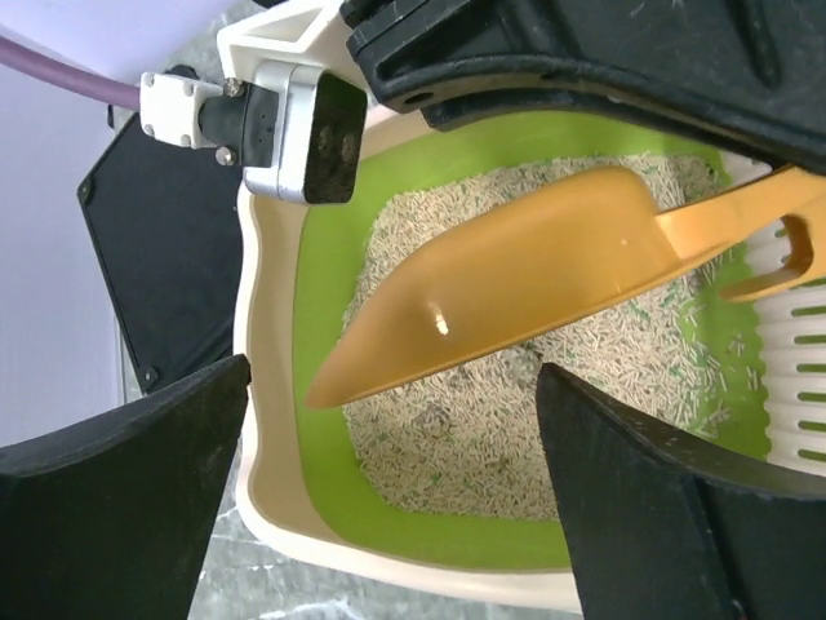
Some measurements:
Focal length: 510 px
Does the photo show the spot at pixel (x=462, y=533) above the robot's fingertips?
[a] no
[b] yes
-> a
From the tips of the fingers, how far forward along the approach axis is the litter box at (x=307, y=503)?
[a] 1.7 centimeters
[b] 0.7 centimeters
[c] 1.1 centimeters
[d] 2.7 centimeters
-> d
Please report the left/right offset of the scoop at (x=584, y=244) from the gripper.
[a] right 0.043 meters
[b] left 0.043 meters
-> a
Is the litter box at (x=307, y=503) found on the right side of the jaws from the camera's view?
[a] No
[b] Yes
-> a
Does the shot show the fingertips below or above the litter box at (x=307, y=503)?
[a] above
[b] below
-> a
